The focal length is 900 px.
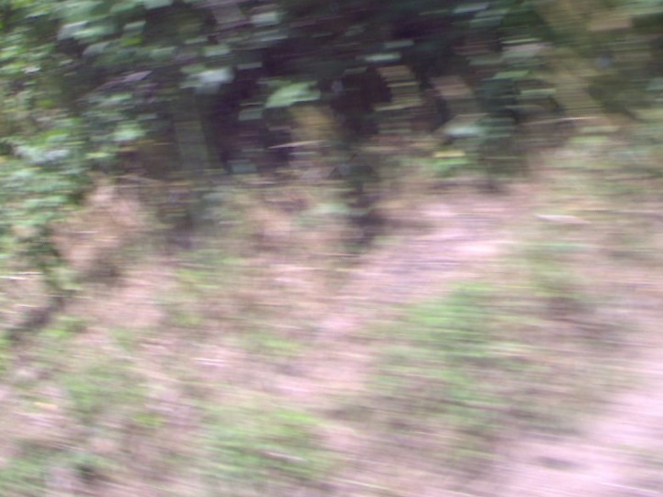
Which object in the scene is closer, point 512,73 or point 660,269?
point 660,269

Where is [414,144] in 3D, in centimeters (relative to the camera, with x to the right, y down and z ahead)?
(33, -41, 365)

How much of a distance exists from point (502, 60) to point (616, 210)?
1.00 metres

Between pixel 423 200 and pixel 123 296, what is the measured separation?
4.22 feet

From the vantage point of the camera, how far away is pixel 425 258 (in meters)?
3.17

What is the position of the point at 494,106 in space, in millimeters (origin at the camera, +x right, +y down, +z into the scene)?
(608, -516, 3405)

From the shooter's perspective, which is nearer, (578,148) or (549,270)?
(549,270)

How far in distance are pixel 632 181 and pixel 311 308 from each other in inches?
43.7

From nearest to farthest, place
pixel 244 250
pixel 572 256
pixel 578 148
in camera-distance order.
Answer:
pixel 572 256
pixel 578 148
pixel 244 250

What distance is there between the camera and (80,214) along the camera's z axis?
12.5 feet

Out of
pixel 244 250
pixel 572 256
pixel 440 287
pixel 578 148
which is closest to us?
pixel 572 256

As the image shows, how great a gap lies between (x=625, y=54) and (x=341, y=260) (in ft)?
4.11

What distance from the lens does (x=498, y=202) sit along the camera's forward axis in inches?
130

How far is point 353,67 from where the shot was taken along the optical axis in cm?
432

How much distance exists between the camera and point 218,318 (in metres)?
3.22

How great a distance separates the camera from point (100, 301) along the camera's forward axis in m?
3.63

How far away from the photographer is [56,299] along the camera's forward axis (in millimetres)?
3686

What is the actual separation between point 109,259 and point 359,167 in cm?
116

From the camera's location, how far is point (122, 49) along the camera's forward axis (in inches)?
158

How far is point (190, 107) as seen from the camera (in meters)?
4.22

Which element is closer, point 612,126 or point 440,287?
point 440,287

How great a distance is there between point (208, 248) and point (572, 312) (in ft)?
5.29

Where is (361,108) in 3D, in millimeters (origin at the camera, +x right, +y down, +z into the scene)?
(129, -597, 3968)
